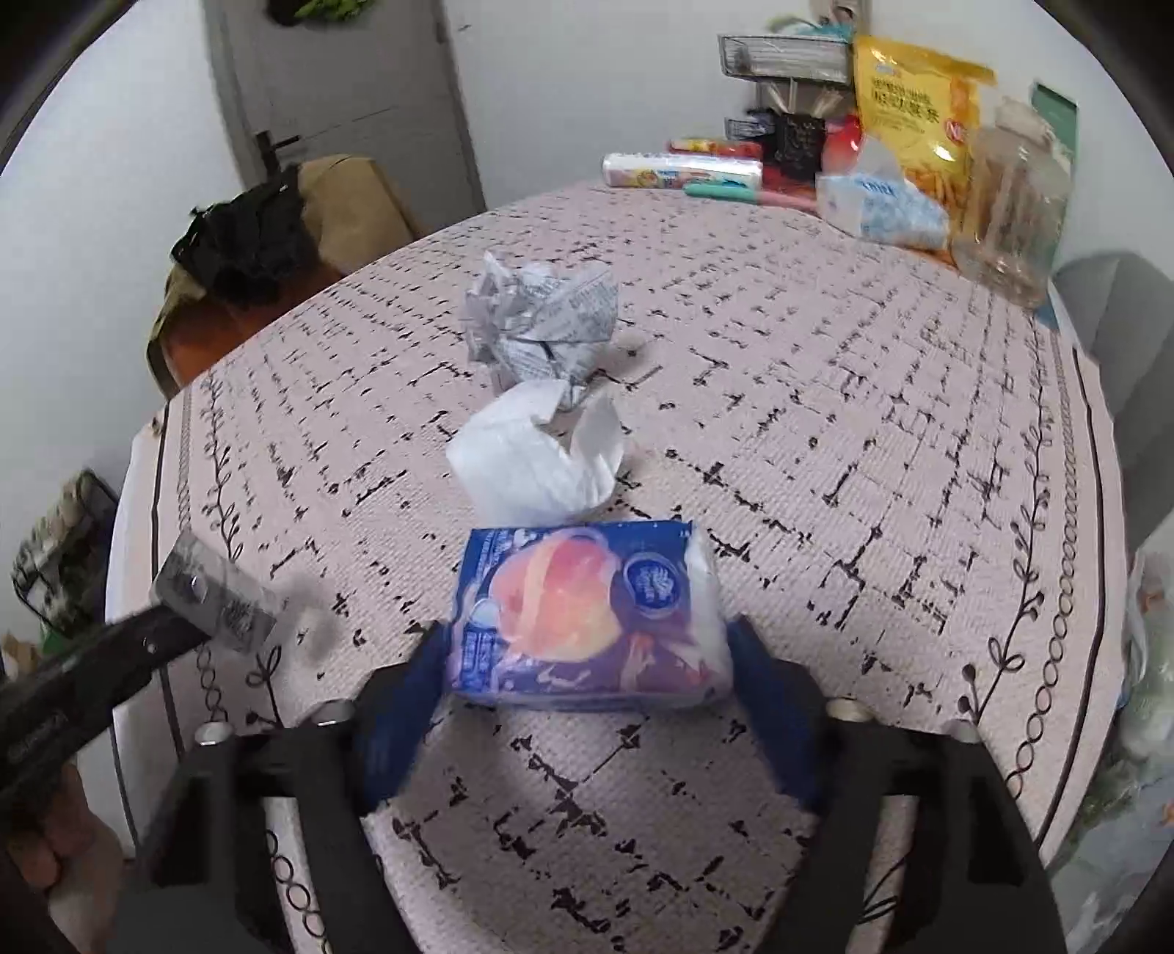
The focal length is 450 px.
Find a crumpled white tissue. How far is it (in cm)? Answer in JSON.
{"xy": [539, 458], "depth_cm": 13.1}
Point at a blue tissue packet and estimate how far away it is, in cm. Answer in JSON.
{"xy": [587, 609], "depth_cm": 11.3}
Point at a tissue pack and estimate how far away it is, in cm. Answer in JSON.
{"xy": [872, 205], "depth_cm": 29.8}
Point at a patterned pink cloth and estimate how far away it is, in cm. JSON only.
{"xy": [843, 410], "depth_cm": 17.9}
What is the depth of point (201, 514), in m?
0.191
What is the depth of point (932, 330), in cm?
22.2
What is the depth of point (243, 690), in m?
0.124
